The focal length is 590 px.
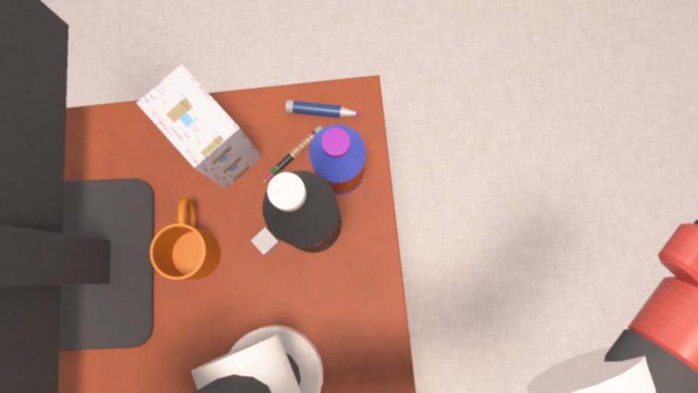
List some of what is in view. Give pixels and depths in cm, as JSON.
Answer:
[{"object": "bottle", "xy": [302, 211], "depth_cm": 52.5}, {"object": "box", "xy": [199, 128], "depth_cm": 63.7}, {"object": "marker", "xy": [318, 109], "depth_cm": 78.3}, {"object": "monitor", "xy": [40, 207], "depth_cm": 65.1}]

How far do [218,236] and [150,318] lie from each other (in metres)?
0.134

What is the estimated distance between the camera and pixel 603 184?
1.499 m

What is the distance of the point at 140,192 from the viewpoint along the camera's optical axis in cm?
77.8

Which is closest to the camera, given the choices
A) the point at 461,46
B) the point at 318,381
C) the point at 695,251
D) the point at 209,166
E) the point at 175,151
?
the point at 695,251

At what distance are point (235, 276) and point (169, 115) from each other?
0.238 meters

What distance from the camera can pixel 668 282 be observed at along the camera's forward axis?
445 millimetres

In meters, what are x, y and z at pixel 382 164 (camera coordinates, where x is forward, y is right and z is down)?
(0.788, 0.044, -0.042)

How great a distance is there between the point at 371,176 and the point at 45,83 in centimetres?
40.7

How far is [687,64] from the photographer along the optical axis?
1539 mm

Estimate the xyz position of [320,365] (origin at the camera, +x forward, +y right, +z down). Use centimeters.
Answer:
(72.6, -3.5, 20.8)

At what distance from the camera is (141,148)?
0.796 meters

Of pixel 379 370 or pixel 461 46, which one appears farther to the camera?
pixel 461 46

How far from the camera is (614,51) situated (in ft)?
5.076

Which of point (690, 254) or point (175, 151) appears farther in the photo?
point (175, 151)

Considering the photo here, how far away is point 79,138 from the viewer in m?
0.799

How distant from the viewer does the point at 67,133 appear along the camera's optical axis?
80.0 cm

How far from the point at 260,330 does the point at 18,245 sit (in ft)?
0.956
